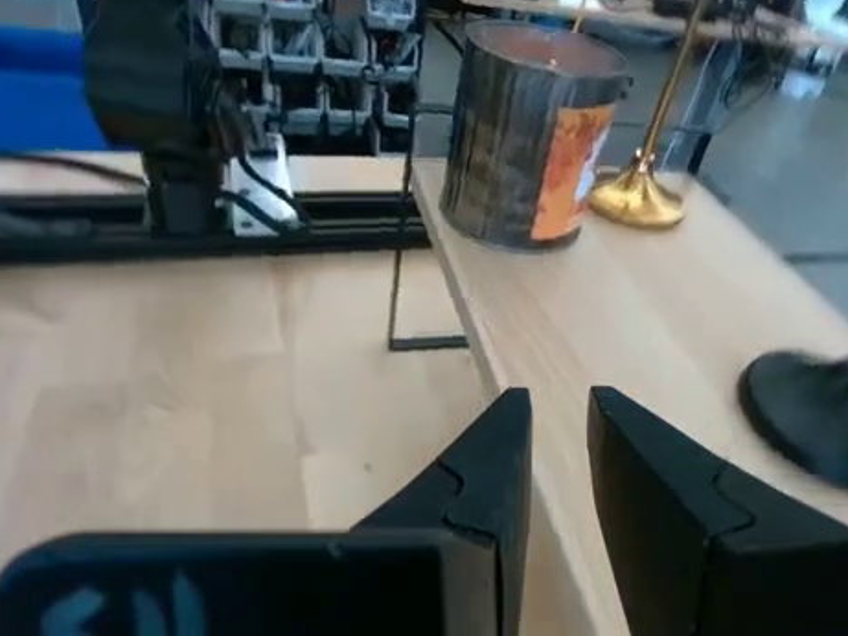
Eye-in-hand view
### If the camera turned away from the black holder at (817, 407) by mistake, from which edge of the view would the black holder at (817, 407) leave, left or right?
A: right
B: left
A

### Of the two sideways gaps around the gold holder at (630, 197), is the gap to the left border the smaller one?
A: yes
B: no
B

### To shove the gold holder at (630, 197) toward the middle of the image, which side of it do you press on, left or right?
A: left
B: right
B

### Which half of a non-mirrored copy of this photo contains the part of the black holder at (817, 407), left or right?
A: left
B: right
B

